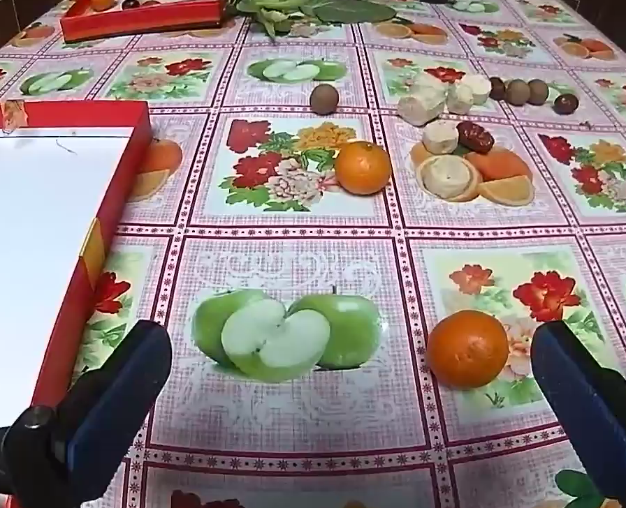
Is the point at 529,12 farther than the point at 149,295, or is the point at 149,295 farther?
the point at 529,12

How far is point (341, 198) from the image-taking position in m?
0.251

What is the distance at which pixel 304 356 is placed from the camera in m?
0.188

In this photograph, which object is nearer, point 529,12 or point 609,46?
point 609,46

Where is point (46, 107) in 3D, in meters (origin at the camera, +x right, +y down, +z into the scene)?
(-0.201, -0.100, 0.262)

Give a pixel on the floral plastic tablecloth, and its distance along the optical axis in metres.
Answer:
[302, 424], 0.167 metres

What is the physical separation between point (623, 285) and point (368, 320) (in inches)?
6.35

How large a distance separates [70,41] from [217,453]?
46.8cm

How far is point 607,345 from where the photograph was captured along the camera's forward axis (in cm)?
18.7

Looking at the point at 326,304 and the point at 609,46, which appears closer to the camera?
the point at 326,304

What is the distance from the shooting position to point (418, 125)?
30.1 centimetres

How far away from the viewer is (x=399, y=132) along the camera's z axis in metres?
0.297

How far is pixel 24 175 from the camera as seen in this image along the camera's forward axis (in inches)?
9.75

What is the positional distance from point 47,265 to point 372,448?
18.5 centimetres

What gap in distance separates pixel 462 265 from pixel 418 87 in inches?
6.33

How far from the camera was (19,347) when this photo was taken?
17.2 centimetres

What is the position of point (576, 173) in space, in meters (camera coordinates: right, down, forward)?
(0.198, -0.056, 0.278)

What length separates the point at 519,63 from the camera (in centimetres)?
39.5
